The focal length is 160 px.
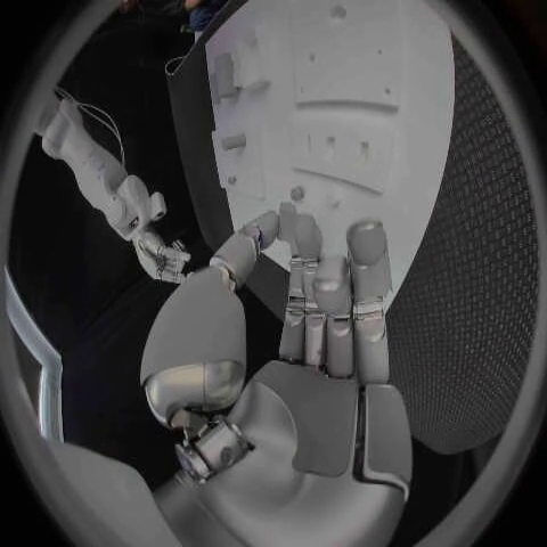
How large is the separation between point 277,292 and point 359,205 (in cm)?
26.9

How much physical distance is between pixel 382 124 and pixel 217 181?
1.231 feet

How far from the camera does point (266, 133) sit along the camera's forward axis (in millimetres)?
189

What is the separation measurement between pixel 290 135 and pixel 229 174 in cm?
16.0

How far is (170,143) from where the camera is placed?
557 millimetres

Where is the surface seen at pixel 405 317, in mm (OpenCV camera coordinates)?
(175, 46, 162)

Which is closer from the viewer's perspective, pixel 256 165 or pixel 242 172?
pixel 256 165

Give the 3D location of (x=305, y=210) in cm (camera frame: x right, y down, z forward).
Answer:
(4.3, -7.4, 21.1)

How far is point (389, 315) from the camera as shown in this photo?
18.2 cm

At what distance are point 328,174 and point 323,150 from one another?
0.074ft

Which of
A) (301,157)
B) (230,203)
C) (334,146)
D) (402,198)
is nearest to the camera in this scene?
(402,198)

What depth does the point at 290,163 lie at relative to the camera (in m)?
0.19

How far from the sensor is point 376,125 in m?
0.10

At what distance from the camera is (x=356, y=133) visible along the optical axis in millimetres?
111

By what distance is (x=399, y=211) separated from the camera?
0.12 meters

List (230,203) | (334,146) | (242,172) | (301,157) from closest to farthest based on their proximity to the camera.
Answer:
(334,146)
(301,157)
(242,172)
(230,203)

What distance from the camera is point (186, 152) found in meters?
0.42

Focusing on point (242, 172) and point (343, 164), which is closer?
point (343, 164)

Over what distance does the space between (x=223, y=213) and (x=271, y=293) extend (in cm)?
22.3

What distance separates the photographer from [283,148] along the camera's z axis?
18.3cm

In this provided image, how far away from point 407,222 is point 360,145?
0.08 m

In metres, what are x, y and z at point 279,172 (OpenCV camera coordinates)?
(0.005, -0.121, 0.209)

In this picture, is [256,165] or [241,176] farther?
[241,176]
